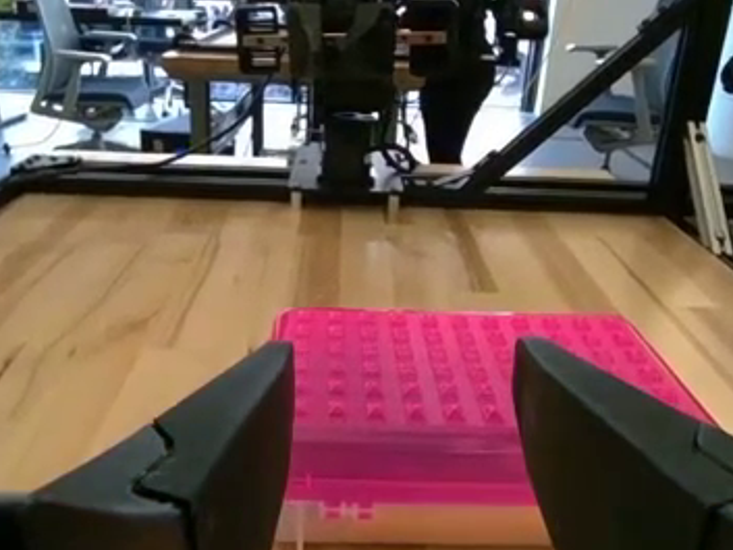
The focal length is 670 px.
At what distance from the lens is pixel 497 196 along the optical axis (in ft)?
2.487

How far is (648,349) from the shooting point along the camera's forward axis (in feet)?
1.159

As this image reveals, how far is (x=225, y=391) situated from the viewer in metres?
0.085

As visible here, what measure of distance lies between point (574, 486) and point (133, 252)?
1.846ft

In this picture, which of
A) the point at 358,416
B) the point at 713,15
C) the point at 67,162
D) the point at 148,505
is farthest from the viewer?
the point at 67,162

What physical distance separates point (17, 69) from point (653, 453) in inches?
191.35

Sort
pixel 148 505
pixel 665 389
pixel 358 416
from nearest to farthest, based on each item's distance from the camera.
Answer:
pixel 148 505 → pixel 358 416 → pixel 665 389

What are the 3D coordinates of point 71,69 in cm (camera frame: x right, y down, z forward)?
(-147.6, -103.0, 328.4)

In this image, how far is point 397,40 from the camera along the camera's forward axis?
577mm

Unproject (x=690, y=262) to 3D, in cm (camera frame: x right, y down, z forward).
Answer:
(30.4, -1.2, 63.9)

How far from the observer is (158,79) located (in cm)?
345.8

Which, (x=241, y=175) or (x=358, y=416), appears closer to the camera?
(x=358, y=416)

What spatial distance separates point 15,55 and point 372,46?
4.395m

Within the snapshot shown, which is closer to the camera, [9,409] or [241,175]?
[9,409]

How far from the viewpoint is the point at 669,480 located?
64mm

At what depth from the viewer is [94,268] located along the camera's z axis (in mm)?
558

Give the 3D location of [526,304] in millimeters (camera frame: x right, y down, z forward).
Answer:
(127, 23, 541)

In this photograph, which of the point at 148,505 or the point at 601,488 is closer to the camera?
the point at 148,505

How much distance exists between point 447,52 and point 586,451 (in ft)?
1.706

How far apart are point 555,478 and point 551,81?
396.0cm

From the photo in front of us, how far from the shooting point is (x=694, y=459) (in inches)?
2.65

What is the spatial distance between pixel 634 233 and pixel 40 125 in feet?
13.083

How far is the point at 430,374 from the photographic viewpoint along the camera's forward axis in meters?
0.322
